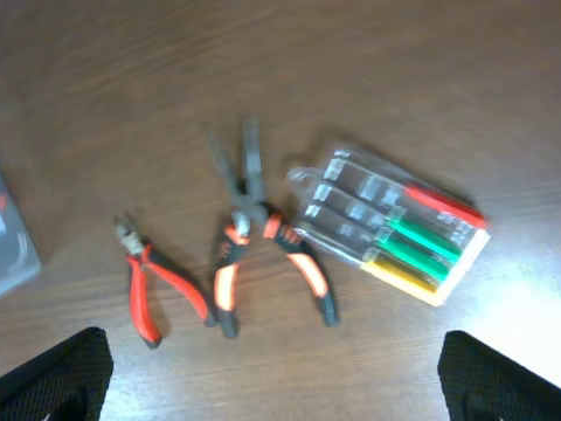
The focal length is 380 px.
[request] What's the z-distance of the spot at pixel [233, 295] from the camera? Reply in plain English.
[reply] 0.301m from the camera.
[request] What is the true 3D distance from the spot at pixel [455, 205] to the spot at pixel [341, 255]? Reply in plain English.
[reply] I'd say 0.083m.
[request] Now determine: the spot at pixel [111, 276] or the spot at pixel [341, 255], which is farther from the camera? Reply in plain English.
[reply] The spot at pixel [111, 276] is further away.
[request] What's the depth of the spot at pixel [88, 41] in this frame? Reply in plain English.
[reply] I'd estimate 0.273m.
[request] How far away from the viewer does the spot at pixel [131, 142] sit? Reply in plain English.
[reply] 0.285m from the camera.
